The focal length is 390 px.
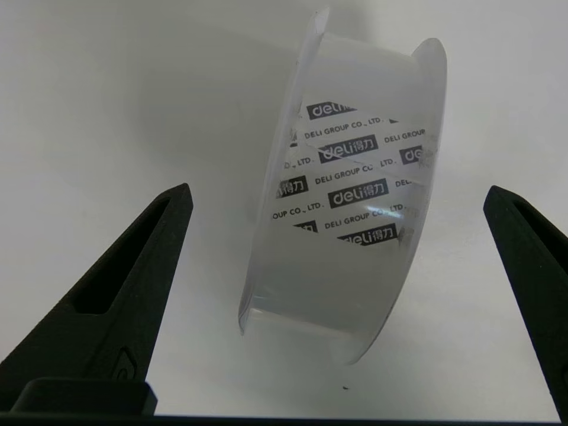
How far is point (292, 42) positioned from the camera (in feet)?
0.564

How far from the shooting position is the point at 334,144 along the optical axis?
0.084 meters

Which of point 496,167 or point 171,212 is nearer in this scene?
point 171,212

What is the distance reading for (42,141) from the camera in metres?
0.188

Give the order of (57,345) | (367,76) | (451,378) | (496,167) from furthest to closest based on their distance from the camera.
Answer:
1. (451,378)
2. (496,167)
3. (367,76)
4. (57,345)

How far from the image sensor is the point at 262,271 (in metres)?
0.094

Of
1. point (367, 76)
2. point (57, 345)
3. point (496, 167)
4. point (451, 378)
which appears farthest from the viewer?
point (451, 378)

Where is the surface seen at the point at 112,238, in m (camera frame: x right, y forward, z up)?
(-0.086, 0.197, -0.013)

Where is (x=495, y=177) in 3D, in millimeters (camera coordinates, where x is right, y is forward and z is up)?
(102, 179, 17)

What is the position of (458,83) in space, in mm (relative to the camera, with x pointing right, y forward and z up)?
(80, 171, 59)

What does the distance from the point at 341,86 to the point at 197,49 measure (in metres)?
0.112

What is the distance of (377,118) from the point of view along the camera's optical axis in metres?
0.085

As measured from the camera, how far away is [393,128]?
8.5cm

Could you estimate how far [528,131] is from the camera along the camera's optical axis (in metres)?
0.173

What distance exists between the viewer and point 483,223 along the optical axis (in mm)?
184

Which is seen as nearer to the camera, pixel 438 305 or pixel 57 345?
pixel 57 345

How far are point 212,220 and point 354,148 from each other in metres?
0.120

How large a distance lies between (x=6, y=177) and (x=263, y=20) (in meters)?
0.145

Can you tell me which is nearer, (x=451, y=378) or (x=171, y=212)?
(x=171, y=212)

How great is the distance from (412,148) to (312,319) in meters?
0.052

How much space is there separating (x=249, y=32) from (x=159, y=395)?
0.635ft

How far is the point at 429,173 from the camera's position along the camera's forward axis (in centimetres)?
8.5

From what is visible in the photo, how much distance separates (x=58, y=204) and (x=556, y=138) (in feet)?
0.794
